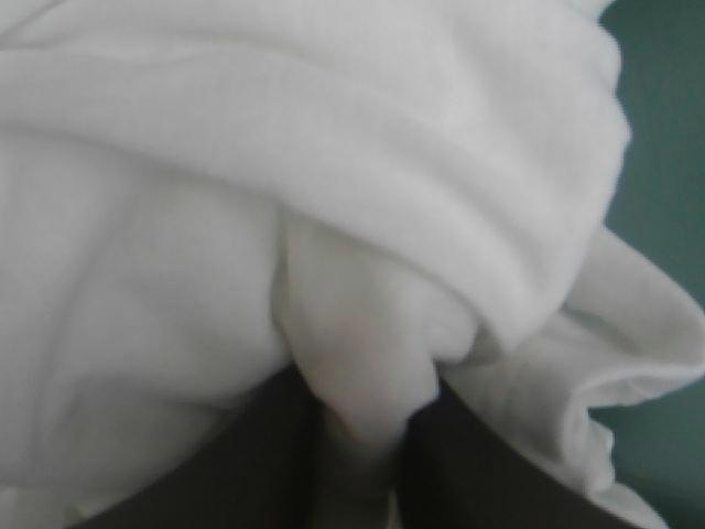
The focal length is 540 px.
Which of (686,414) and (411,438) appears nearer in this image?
(411,438)

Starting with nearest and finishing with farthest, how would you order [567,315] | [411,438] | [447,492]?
1. [447,492]
2. [411,438]
3. [567,315]

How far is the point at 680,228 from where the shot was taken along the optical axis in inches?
4.59

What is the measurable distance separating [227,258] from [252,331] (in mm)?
13

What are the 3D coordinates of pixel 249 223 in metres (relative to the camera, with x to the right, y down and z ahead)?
(-0.017, -0.003, 0.089)

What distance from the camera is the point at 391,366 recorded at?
8.3 cm

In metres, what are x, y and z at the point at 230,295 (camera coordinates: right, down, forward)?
(-0.020, 0.009, 0.091)

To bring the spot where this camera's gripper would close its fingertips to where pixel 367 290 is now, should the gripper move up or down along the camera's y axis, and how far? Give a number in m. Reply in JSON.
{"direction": "up", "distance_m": 0.024}

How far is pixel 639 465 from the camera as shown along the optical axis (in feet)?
0.40

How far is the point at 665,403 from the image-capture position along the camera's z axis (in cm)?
12.0

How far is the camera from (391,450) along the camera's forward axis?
91 mm

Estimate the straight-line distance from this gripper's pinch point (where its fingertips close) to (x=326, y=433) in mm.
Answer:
29

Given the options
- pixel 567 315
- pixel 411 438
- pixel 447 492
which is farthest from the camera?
pixel 567 315

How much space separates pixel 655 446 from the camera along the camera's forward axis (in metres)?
0.12

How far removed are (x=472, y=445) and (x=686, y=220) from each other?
0.241ft

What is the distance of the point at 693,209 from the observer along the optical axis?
0.12 m

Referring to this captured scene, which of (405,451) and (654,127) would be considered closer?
(405,451)

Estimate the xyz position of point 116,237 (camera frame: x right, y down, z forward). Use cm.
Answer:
(-3.8, 0.0, 8.9)

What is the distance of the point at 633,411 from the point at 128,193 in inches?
4.43

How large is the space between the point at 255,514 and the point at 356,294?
0.110ft

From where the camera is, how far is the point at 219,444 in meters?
0.08

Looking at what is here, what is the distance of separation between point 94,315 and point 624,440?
0.11m

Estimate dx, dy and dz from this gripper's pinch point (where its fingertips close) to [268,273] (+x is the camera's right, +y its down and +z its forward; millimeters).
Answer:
(-15, -26, -32)

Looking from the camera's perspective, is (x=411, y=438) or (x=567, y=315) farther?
(x=567, y=315)

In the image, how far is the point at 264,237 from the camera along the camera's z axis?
0.294ft

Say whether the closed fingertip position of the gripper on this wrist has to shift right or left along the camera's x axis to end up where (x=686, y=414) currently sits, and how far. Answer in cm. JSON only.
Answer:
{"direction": "right", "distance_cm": 7.2}
